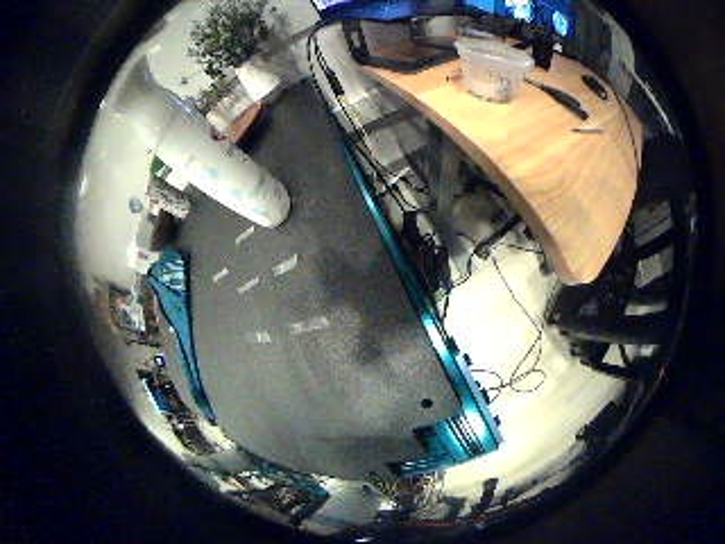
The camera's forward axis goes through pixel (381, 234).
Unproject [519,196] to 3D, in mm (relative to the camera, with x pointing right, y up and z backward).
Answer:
(138, 34, -144)

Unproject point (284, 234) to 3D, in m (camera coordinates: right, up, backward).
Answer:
(-0.113, -0.006, -0.174)

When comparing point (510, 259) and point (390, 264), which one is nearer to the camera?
point (390, 264)

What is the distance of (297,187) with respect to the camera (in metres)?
0.195

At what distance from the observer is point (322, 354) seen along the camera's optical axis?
12.1cm

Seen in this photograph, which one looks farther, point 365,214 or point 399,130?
point 399,130

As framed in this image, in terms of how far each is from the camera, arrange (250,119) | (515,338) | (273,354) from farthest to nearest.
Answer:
(515,338) → (250,119) → (273,354)

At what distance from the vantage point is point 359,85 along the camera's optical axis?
1.747ft

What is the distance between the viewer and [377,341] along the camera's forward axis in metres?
0.118

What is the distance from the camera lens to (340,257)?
149mm

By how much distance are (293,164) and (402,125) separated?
75.5cm

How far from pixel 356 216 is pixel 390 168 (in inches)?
37.46

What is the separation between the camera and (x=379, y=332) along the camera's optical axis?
0.120m

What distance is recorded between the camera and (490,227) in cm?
85.2

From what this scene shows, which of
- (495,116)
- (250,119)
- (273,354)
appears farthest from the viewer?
(250,119)

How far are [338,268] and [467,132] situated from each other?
8.31 inches

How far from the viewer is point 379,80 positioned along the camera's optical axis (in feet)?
1.002

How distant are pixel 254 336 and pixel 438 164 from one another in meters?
0.537

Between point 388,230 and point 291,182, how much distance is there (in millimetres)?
144

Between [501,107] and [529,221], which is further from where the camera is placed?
[501,107]

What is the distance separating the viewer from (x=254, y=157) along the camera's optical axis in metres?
0.265

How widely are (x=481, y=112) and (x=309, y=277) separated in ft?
0.971

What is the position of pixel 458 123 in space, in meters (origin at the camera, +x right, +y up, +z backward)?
(0.094, 0.135, -0.187)
